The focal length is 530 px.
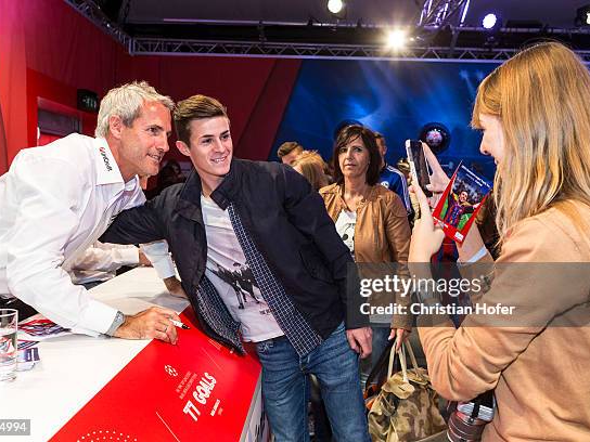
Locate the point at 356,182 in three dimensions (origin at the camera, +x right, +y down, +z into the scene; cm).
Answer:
(33, -21, 288)

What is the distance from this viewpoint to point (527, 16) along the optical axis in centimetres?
769

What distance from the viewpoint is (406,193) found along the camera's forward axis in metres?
3.67

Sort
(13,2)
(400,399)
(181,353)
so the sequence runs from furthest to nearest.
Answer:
(13,2) > (400,399) > (181,353)

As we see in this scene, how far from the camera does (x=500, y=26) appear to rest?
7609mm

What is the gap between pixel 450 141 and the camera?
835 cm

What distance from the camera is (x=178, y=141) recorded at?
2019 millimetres

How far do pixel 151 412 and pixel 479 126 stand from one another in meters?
0.96

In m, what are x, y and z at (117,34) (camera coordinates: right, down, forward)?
(-2.54, -2.68, 7.56)

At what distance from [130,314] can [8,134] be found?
3649 mm

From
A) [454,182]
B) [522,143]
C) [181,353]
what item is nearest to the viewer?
[522,143]

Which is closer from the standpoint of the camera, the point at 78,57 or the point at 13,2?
the point at 13,2

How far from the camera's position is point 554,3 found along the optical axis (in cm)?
712

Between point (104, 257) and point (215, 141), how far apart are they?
4.03 ft

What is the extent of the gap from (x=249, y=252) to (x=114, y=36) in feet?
21.7

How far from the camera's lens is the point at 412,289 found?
1288 mm

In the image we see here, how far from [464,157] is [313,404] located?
6475mm

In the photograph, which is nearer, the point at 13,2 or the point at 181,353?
the point at 181,353

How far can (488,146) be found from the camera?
3.61ft

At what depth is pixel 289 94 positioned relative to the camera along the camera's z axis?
8.28 meters

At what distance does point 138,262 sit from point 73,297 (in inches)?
53.2

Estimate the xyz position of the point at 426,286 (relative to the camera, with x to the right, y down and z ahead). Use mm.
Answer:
(299, 149, 1210)

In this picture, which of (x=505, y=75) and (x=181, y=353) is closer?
(x=505, y=75)
